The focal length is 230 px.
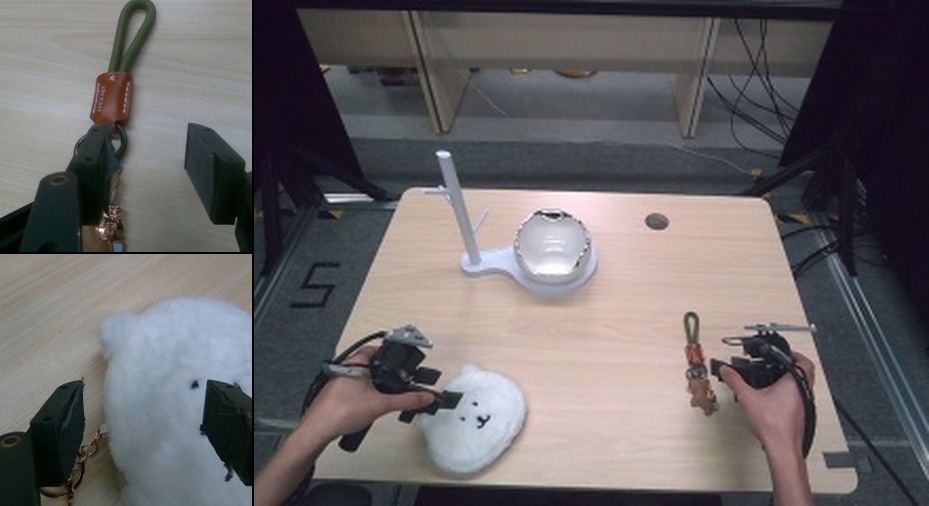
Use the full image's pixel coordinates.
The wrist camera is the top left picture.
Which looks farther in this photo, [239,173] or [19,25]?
[19,25]

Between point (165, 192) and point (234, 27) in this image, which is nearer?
point (165, 192)

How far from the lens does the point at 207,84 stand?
0.474 feet

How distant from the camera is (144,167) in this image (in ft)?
0.451

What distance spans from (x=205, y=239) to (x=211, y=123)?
6.4 centimetres

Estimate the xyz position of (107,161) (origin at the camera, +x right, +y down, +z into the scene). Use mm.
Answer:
(-7, 14, 91)

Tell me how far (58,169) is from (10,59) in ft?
0.341

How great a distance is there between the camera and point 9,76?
182 millimetres

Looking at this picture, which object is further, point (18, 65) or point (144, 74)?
point (18, 65)

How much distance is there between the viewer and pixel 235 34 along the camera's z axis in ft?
0.495

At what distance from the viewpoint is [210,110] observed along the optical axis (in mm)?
139

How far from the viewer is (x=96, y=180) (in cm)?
7.3

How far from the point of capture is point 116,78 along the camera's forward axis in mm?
146

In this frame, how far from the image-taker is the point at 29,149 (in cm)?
15.8

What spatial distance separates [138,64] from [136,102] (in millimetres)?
28

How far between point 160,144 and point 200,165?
54 millimetres

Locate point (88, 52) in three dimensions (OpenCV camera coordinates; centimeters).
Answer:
(-2.8, -5.5, 17.2)
